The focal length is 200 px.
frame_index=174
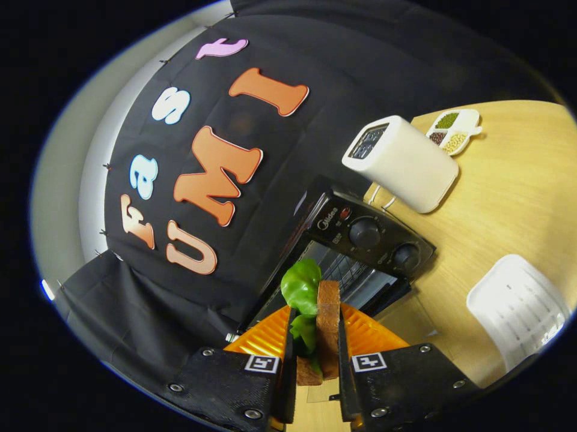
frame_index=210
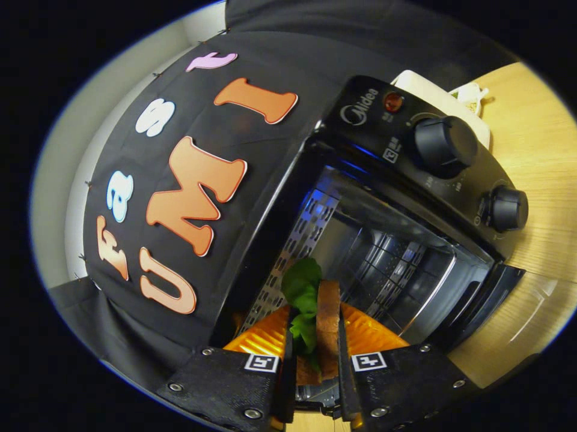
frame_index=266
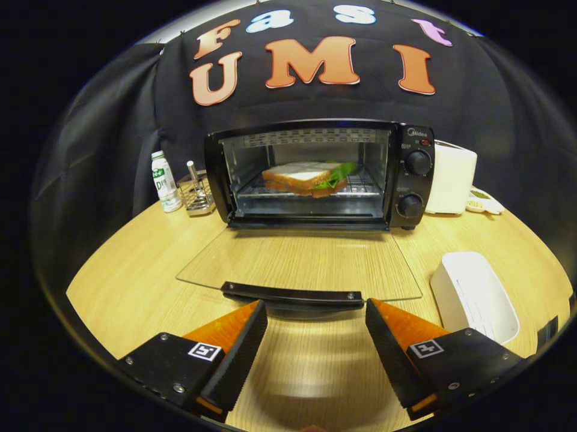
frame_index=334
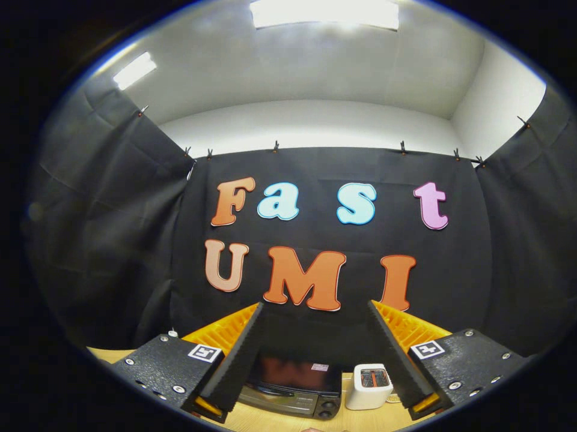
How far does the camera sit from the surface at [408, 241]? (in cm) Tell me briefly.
That's 70.3 cm.
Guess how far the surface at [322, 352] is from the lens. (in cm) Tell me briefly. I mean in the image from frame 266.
The surface at [322, 352] sits about 13.4 cm away.
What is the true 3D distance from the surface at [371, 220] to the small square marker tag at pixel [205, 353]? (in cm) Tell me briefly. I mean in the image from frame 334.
roughly 82.5 cm
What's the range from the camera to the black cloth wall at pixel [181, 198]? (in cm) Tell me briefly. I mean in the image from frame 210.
53.4 cm or so.
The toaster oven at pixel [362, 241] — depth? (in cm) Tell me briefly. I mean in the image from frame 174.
Estimated at 18.4 cm.
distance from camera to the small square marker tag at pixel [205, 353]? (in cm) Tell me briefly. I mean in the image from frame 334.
Roughly 6.4 cm.
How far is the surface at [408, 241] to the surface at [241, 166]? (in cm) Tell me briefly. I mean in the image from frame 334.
Around 101.7 cm, point to point.
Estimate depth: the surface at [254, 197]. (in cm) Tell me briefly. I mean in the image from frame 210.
51.9 cm.
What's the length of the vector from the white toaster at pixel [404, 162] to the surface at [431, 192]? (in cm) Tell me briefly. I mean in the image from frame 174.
7.1 cm or so.
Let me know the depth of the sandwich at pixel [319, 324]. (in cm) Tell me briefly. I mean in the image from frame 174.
The sandwich at pixel [319, 324] sits about 10.1 cm away.
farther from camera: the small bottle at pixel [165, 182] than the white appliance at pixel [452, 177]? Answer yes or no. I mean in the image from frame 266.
yes
